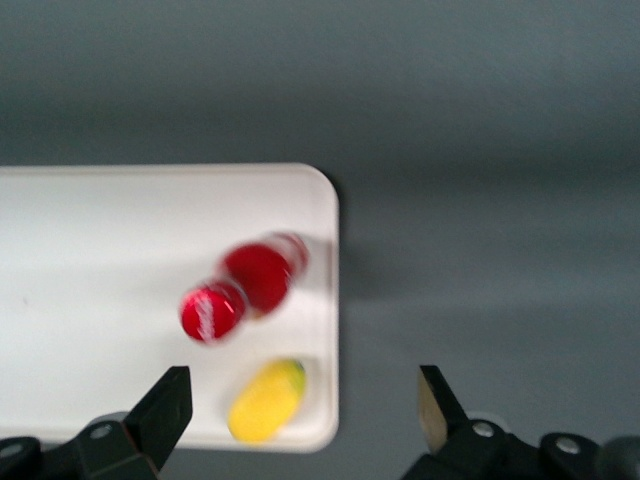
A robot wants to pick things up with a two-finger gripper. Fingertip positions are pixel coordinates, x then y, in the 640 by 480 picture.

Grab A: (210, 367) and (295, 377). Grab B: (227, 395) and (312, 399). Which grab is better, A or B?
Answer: B

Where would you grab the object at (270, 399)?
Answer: [[242, 370], [298, 416]]

